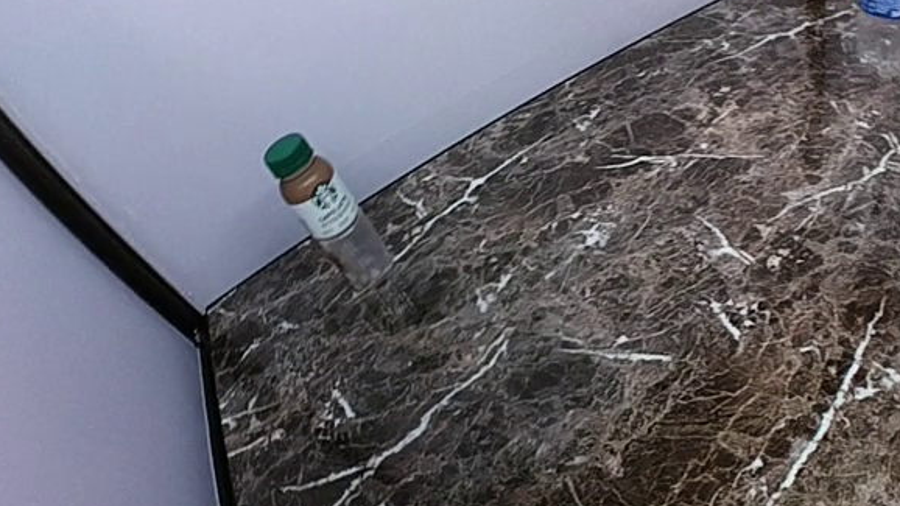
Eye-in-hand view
Determine the physical width of the brownish bottle @ <313, 189>. Give it in mm.
47 mm.
Tell me the distance from the viewpoint to the cap @ <288, 151>. Give it in mm.
421 mm.
What's the distance from my viewpoint to the brownish bottle @ <313, 189>? Give it in mm.
441 mm.
